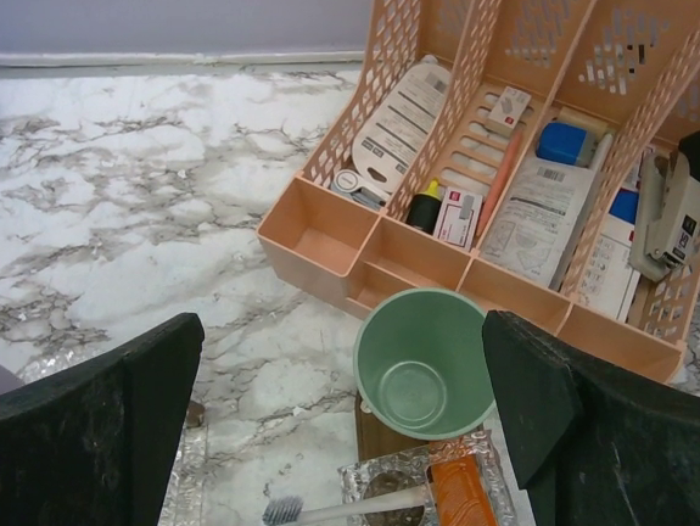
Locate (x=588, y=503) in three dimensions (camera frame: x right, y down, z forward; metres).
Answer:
(0.042, 0.042, 0.083)

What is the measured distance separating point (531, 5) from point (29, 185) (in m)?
0.55

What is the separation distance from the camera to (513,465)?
0.12m

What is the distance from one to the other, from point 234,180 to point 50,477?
0.46 m

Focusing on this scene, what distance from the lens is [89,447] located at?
0.09 meters

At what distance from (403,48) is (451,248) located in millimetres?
249

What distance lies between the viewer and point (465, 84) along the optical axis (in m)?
0.47

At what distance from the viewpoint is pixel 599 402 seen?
0.261ft

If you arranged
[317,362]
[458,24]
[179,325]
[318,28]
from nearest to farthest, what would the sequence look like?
[179,325] → [317,362] → [458,24] → [318,28]

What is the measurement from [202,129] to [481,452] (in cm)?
44.2

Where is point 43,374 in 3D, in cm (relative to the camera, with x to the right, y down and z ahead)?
(-27.5, 10.0, 43.4)

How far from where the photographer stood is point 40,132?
55.1cm

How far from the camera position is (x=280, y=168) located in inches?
20.32

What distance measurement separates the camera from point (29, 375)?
0.43 meters

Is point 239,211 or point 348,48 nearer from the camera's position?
point 239,211

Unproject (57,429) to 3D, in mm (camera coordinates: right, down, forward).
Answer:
(-48, 27, 79)

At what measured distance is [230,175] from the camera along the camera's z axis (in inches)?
20.27

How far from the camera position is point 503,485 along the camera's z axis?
285 millimetres

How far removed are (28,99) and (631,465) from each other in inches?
27.37

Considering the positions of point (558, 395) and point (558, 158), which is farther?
point (558, 158)

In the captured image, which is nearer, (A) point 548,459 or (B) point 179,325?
(A) point 548,459

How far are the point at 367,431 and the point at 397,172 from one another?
253 mm

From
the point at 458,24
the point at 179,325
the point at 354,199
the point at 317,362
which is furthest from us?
the point at 458,24
